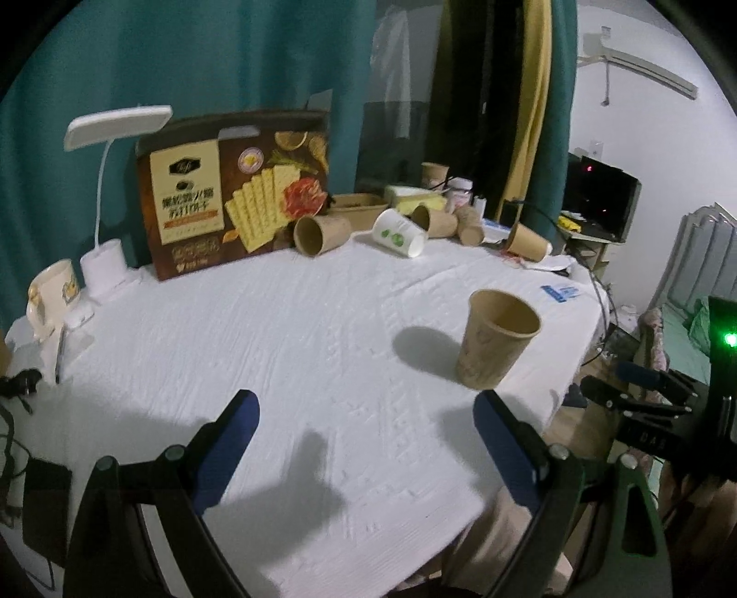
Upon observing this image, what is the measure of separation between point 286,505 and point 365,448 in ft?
0.258

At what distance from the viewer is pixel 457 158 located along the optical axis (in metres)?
1.107

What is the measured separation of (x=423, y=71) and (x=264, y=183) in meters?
1.238

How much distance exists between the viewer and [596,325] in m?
0.380

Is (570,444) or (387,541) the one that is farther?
(570,444)

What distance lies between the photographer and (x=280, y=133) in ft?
1.240

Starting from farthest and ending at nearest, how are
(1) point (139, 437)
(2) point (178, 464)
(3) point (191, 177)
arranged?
(3) point (191, 177) > (1) point (139, 437) > (2) point (178, 464)

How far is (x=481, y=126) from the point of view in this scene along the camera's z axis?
95.1 cm

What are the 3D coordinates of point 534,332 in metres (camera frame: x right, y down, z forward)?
(0.145, 0.017, 0.213)

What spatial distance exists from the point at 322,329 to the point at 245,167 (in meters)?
0.289

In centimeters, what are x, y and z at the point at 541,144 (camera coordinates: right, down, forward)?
(71.8, -68.5, 83.2)

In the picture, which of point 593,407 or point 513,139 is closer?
point 513,139

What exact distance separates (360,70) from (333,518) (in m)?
0.695

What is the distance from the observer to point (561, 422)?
1.025 meters

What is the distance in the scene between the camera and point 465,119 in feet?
3.254

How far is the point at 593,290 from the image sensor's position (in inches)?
18.68

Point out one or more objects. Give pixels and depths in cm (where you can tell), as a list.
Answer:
- desk lamp [108,257]
- mug [48,294]
- brown paper cup [495,343]: 22.1 cm
- cracker box [235,193]: 39.1 cm

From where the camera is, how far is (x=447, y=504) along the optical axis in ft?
0.558
